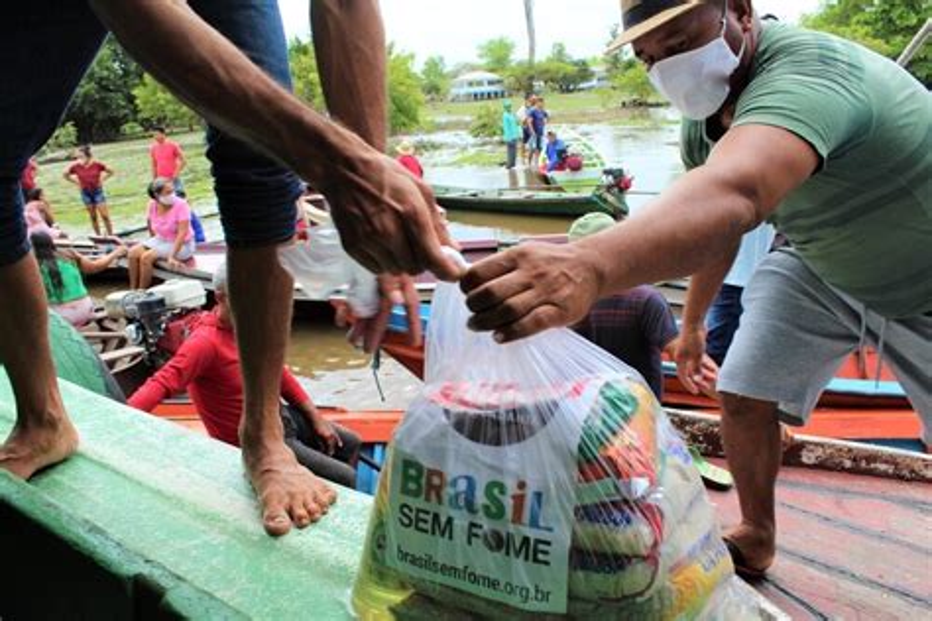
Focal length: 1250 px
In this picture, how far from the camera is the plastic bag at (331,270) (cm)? 280.9 cm.
